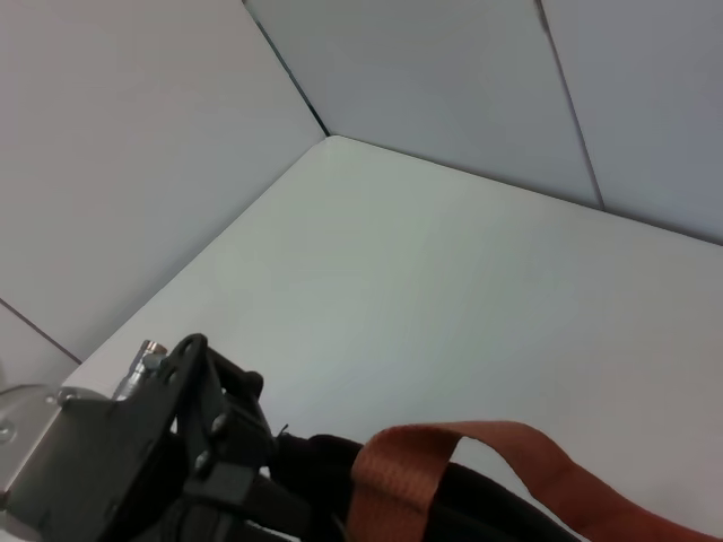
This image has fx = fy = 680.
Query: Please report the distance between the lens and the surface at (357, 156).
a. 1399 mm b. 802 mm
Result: b. 802 mm
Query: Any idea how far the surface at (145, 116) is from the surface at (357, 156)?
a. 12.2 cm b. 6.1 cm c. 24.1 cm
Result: c. 24.1 cm
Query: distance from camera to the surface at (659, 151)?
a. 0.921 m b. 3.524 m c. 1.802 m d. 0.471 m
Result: d. 0.471 m
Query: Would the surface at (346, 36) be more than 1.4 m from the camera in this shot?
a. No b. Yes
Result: a. No
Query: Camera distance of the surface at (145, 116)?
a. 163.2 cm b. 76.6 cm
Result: b. 76.6 cm
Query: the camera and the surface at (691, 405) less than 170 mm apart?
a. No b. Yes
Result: a. No
